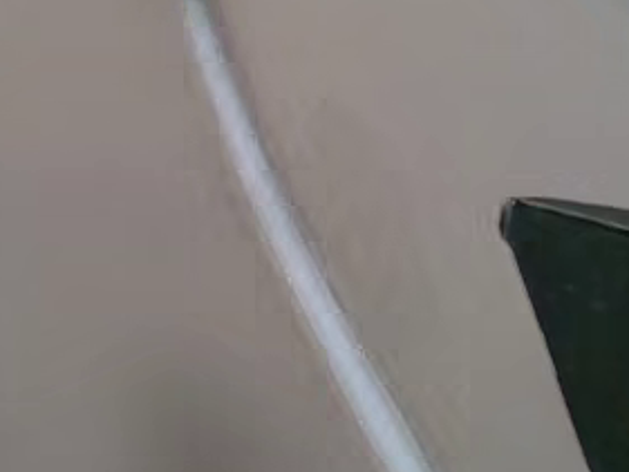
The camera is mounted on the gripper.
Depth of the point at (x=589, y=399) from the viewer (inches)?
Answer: 3.7
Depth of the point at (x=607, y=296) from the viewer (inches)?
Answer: 3.5
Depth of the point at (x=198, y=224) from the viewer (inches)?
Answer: 6.9
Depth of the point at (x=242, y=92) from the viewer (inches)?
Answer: 7.8
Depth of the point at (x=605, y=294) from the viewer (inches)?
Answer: 3.5
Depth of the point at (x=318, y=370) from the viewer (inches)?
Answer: 6.4
